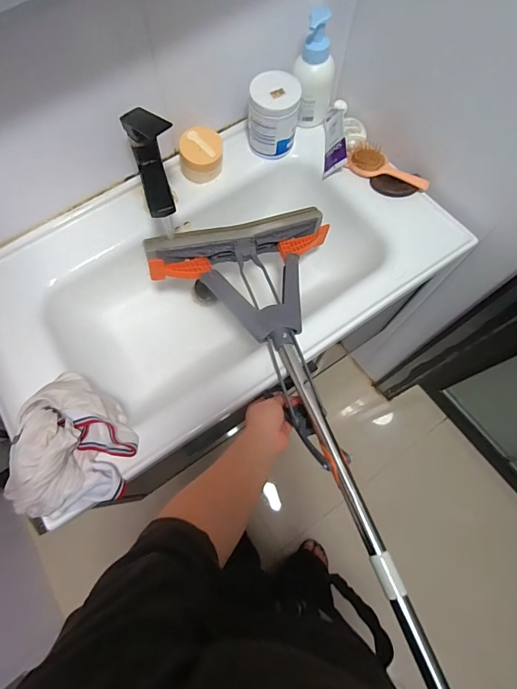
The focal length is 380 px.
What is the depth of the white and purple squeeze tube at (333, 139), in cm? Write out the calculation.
Endpoints: (337, 101), (335, 172)
Real size: about 13.7 cm
Apparent size = sqrt((337 - 335)^2 + (172 - 101)^2) = 71 px
Distance from the camera = focal length * real size / apparent size = 380 * 13.7 / 71 = 73.3 cm
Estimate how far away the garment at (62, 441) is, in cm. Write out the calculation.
Endpoints: (63, 373), (63, 522)
Real size: about 20.2 cm
Apparent size = 522 - 373 = 149 px
Distance from the camera = focal length * real size / apparent size = 380 * 20.2 / 149 = 51.5 cm
